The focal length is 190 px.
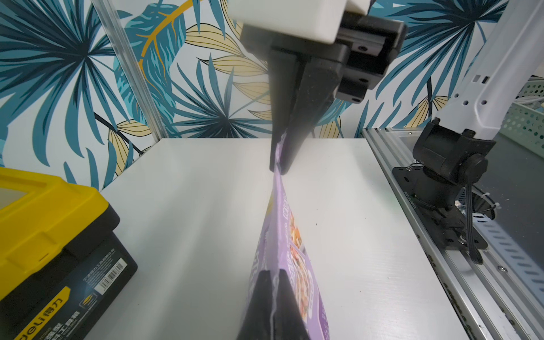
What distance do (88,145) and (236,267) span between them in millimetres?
501

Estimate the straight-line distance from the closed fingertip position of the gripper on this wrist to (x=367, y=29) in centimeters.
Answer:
13.7

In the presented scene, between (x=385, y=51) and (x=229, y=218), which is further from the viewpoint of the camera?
(x=229, y=218)

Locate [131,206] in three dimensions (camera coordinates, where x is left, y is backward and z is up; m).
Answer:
(0.324, -0.438, -0.081)

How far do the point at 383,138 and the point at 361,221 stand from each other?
1.119 feet

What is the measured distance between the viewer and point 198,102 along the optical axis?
0.653 meters

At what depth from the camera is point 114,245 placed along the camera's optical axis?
0.888 feet

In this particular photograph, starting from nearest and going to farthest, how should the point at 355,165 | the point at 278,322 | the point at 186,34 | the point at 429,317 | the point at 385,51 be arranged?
the point at 278,322 < the point at 385,51 < the point at 429,317 < the point at 355,165 < the point at 186,34

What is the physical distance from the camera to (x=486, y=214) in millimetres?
355

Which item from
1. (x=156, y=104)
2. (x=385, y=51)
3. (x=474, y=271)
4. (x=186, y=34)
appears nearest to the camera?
(x=385, y=51)

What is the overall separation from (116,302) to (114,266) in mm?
54

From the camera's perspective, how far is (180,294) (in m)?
0.284

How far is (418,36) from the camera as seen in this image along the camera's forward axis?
49.6cm

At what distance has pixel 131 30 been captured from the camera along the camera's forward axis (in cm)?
55.3

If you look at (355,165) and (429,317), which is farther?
(355,165)

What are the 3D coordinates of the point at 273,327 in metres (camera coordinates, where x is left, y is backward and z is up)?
(-0.001, -0.060, -0.047)

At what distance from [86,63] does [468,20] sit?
97.0cm

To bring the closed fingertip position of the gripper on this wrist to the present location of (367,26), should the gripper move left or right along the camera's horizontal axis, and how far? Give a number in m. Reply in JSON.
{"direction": "right", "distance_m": 0.054}

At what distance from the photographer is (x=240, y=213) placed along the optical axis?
0.400 meters

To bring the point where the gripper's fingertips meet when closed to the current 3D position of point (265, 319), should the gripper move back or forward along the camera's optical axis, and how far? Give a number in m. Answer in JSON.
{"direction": "back", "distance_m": 0.032}

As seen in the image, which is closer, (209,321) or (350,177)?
(209,321)

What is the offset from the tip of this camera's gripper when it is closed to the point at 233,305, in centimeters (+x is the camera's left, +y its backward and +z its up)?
(5.5, -17.4, -13.0)

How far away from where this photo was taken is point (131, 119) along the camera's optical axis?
618mm

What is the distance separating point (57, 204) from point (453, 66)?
85.8 cm

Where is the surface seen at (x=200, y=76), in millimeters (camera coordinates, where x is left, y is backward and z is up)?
(227, -603, 276)

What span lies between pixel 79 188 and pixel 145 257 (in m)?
0.160

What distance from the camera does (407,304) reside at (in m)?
0.257
